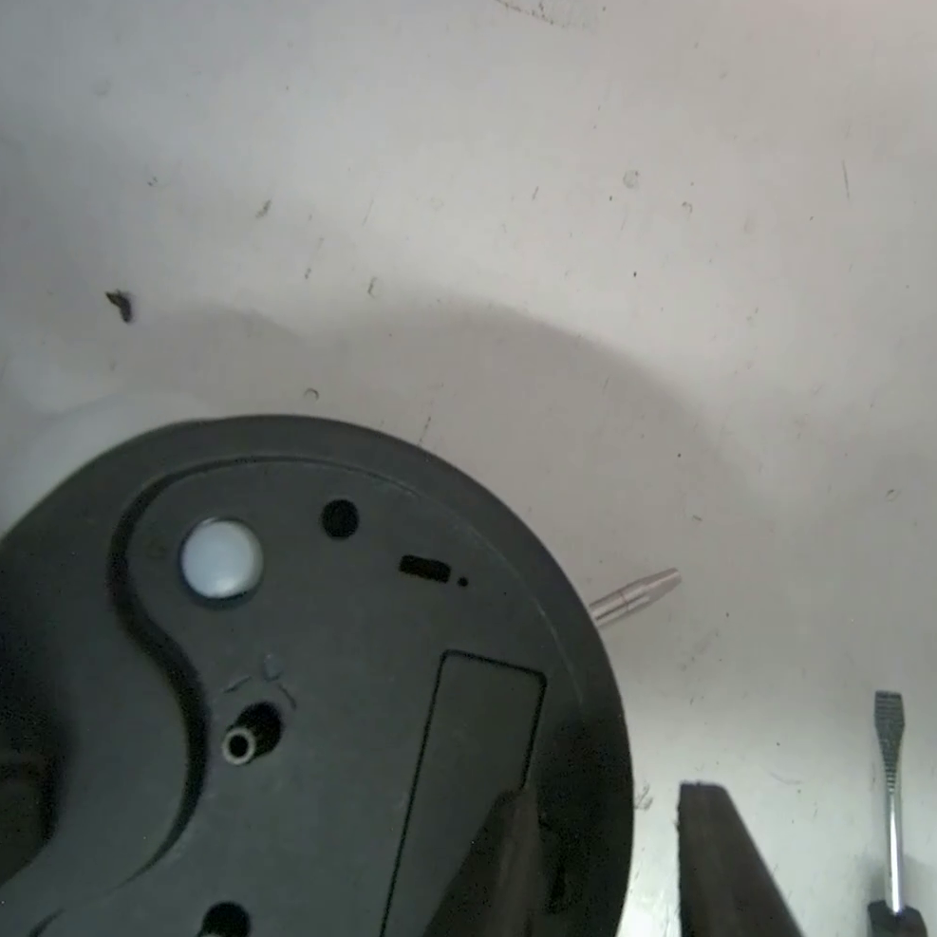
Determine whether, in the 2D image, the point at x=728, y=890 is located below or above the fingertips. below
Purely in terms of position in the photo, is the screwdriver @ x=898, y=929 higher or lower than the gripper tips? lower
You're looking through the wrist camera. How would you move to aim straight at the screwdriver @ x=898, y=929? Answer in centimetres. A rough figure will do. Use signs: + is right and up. (7, -6)
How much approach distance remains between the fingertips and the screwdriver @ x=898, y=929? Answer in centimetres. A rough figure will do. 2
